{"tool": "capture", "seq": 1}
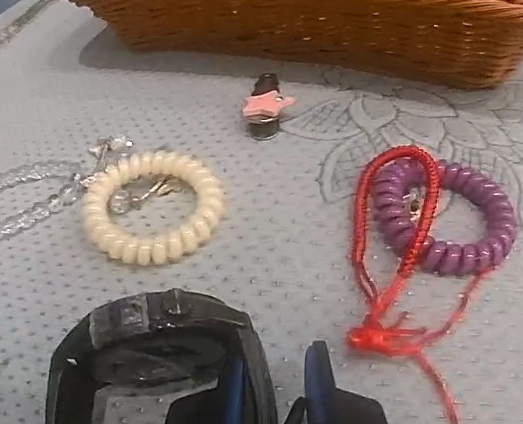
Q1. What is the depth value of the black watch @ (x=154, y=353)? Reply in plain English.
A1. The camera is 11.2cm from the black watch @ (x=154, y=353).

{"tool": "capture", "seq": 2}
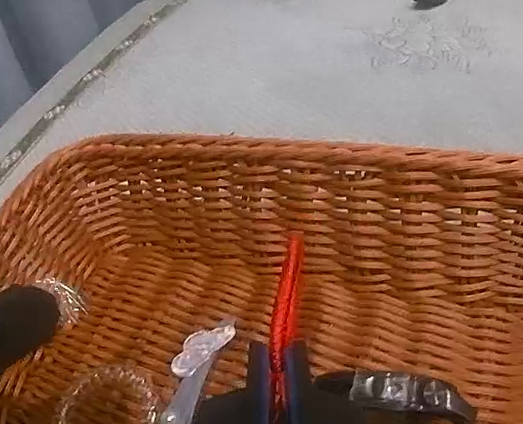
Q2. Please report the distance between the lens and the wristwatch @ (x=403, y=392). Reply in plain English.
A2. Maybe 11.9cm.

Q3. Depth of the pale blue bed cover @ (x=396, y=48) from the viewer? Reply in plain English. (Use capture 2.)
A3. The pale blue bed cover @ (x=396, y=48) sits about 41.7cm away.

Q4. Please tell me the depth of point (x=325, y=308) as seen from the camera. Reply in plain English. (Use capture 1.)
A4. Approximately 15.2cm.

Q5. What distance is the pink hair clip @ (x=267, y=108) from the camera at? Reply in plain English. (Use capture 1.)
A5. Maybe 21.1cm.

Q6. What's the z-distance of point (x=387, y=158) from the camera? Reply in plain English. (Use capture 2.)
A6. It's roughly 18.7cm from the lens.

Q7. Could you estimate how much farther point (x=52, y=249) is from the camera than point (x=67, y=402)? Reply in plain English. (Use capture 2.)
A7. Point (x=52, y=249) is farther by 4.6cm.

